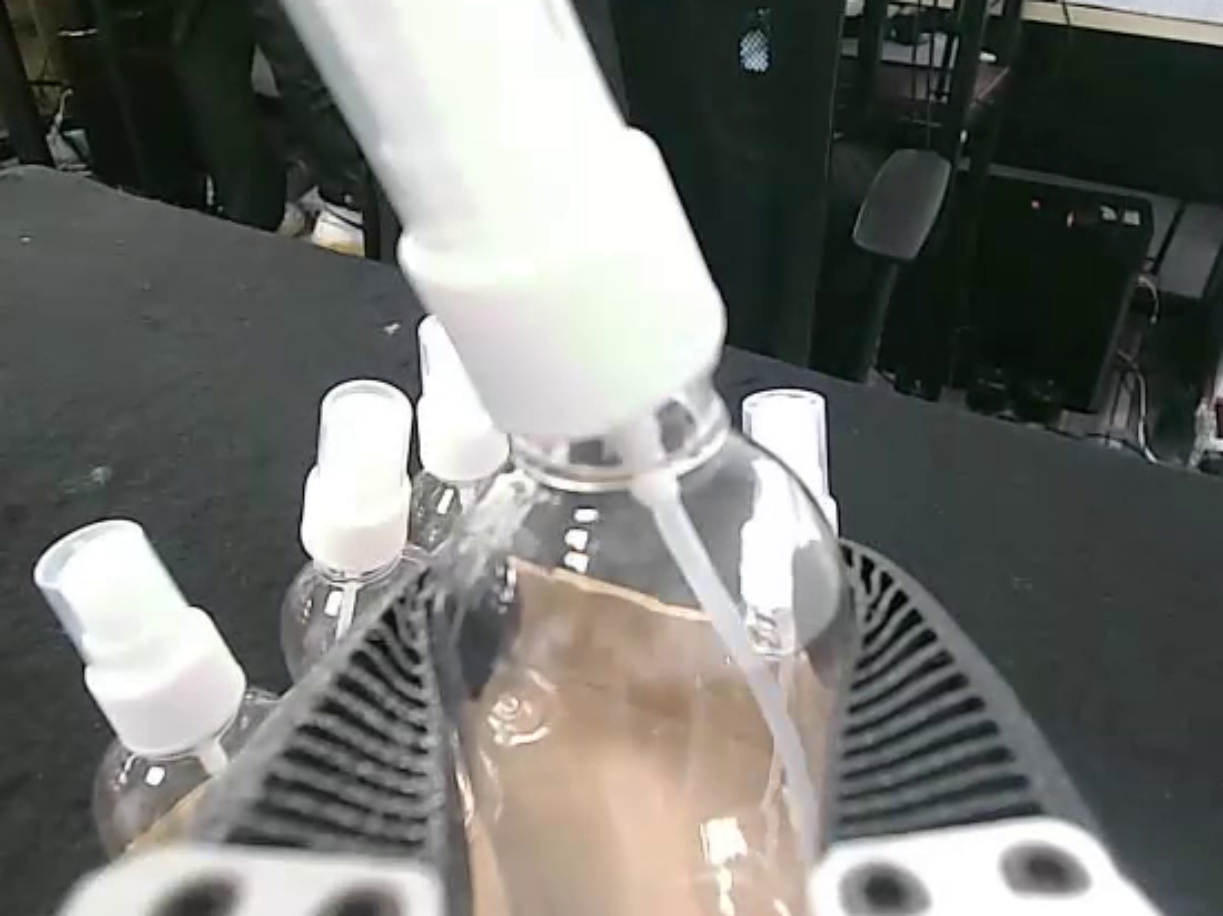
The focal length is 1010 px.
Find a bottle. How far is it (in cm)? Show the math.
Pixel: (359, 485)
Edge pixels: (300, 523), (405, 543)
Apparent span = √((405 - 300)² + (543 - 523)²) = 107 px
Real span ≈ 2.3 cm
Distance from the camera = focal length × real span / apparent span = 1010 × 2.3 / 107 = 21.7 cm
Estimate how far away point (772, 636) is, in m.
0.107
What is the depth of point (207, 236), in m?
0.587
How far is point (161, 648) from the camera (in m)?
0.177
